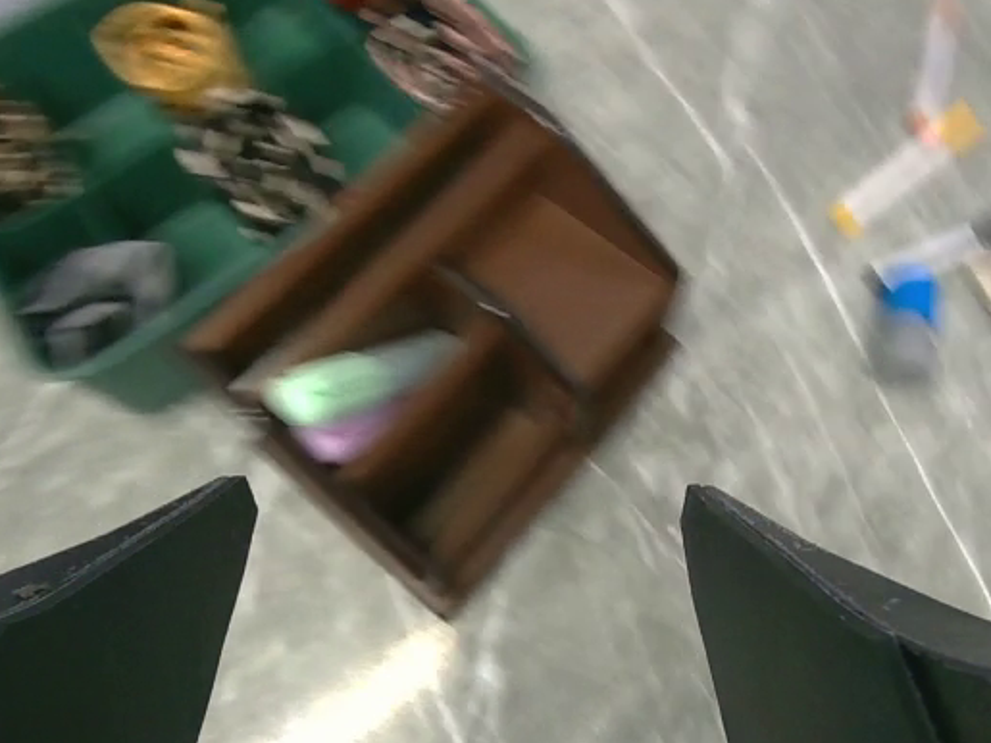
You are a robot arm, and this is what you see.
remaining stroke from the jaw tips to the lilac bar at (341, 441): 0.10 meters
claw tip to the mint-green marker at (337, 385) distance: 0.15 meters
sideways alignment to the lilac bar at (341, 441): 0.06 meters to the left
